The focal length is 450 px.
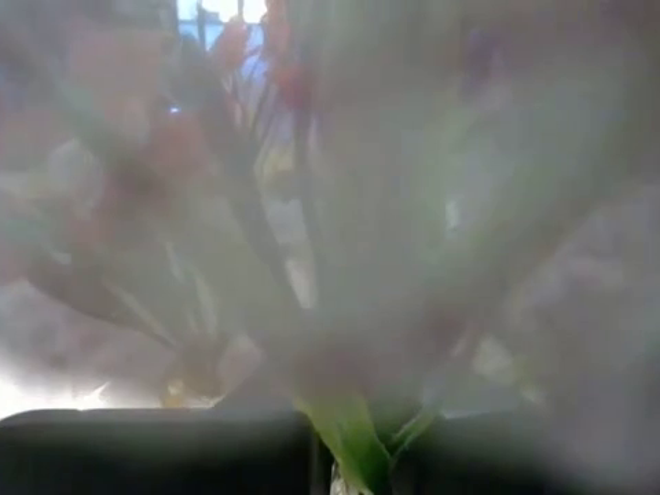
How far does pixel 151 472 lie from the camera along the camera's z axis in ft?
0.117

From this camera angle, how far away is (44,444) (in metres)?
0.032

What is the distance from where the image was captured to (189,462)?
1.34 inches

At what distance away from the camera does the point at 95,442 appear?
0.107 ft
